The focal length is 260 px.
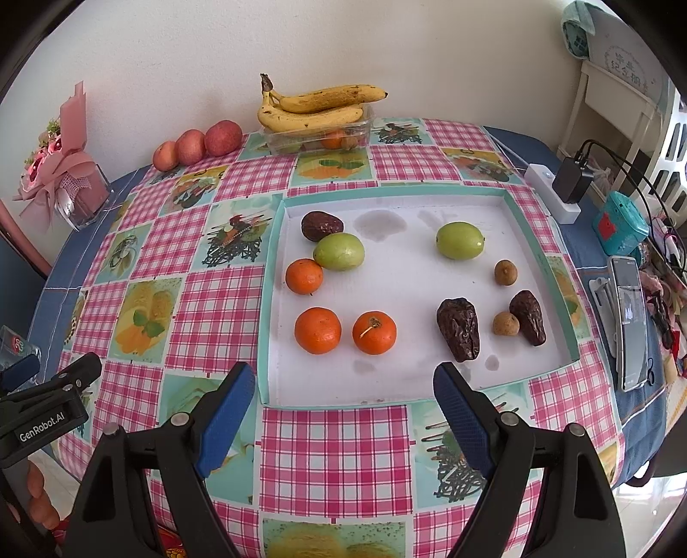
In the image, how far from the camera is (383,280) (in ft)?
0.856

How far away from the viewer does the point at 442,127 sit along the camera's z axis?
42.7cm

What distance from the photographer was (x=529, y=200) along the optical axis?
302 millimetres

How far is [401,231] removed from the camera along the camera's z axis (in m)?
0.291

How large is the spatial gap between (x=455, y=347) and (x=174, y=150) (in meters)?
0.631

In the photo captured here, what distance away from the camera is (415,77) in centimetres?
38.0

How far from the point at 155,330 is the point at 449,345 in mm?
322

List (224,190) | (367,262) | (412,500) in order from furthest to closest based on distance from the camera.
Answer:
(224,190), (367,262), (412,500)

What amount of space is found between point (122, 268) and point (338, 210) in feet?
1.187

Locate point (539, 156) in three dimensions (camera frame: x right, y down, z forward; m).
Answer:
(0.427, -0.300, 0.389)

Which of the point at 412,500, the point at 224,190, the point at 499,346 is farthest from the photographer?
the point at 224,190

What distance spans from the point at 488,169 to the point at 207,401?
1.507 feet

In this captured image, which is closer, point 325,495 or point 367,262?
point 325,495

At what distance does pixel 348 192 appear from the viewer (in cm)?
29.6

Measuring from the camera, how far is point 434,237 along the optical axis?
0.929 ft

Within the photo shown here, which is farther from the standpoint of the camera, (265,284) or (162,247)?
(162,247)

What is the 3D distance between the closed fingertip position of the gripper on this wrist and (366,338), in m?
0.077

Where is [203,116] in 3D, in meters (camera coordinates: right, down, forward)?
(-0.315, -0.405, 0.433)

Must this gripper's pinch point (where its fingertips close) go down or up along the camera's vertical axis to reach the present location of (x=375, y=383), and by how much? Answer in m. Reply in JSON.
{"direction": "down", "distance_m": 0.038}

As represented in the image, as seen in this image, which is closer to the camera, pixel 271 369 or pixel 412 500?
pixel 412 500

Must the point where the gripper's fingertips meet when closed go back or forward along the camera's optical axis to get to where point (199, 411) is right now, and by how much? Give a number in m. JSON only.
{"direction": "back", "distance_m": 0.056}

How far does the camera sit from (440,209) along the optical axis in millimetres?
305

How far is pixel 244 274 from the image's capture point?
0.285 meters

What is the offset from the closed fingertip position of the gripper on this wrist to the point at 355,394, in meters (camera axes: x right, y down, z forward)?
(0.010, 0.047, 0.082)

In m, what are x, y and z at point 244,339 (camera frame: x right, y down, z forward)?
(-0.097, 0.044, 0.246)

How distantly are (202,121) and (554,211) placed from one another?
28.27 inches

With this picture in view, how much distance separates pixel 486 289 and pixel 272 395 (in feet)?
0.765
